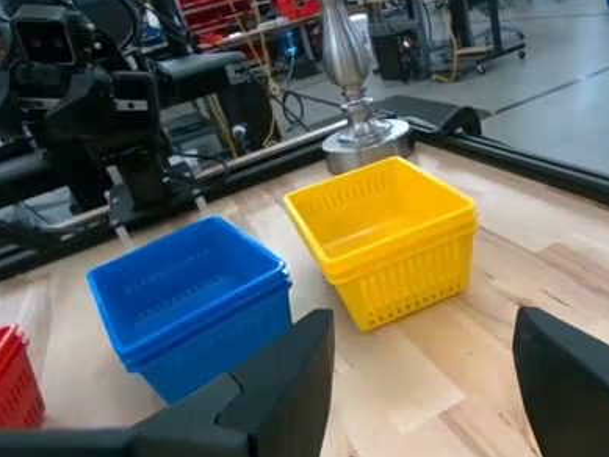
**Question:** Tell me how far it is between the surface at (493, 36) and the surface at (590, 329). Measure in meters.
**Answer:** ~3.695 meters

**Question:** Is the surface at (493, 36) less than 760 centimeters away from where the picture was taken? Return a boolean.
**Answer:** true

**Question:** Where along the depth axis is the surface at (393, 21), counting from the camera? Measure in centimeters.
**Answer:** ~352.3 centimeters

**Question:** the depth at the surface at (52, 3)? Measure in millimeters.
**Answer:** ~564 millimeters

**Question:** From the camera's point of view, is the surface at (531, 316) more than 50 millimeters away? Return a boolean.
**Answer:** true

